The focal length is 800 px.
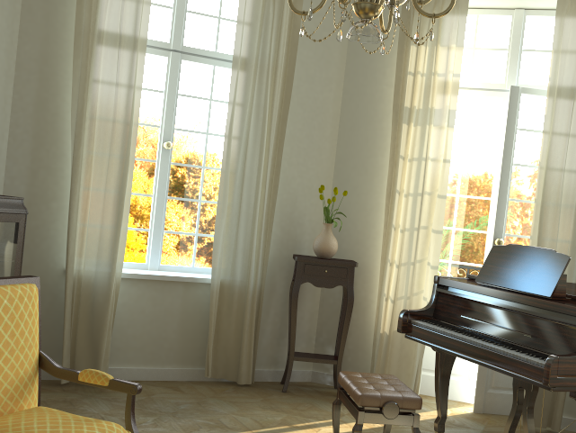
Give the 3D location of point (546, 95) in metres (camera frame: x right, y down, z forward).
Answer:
(2.03, -0.94, 6.19)

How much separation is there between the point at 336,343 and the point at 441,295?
1.62 m

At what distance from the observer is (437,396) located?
5.47m

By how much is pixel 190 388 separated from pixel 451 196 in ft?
9.04

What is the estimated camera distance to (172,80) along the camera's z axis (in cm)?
670

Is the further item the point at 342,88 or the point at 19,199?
the point at 342,88

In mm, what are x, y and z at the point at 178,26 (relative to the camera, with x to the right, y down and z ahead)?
(-911, -1578, 6694)

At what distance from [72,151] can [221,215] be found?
1254mm

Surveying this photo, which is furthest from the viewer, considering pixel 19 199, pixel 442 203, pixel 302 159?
pixel 302 159

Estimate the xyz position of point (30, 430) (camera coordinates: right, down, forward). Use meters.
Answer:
(-0.97, 0.80, 3.00)

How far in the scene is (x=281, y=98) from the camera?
6631 millimetres

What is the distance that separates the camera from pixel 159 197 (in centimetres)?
671

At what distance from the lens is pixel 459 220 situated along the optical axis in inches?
272

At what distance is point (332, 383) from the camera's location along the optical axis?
6941 millimetres

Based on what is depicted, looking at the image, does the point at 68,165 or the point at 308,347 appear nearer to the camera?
the point at 68,165

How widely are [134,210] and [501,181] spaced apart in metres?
3.03

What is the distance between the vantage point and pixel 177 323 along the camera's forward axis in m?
6.53

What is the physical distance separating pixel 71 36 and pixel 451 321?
351 cm

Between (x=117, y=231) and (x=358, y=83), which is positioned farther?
(x=358, y=83)

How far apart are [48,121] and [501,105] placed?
3.70 metres

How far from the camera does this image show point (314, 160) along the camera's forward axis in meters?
6.93

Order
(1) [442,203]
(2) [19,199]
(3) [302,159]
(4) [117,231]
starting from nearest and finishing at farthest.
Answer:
1. (2) [19,199]
2. (4) [117,231]
3. (1) [442,203]
4. (3) [302,159]

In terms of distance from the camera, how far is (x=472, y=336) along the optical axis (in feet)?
15.9
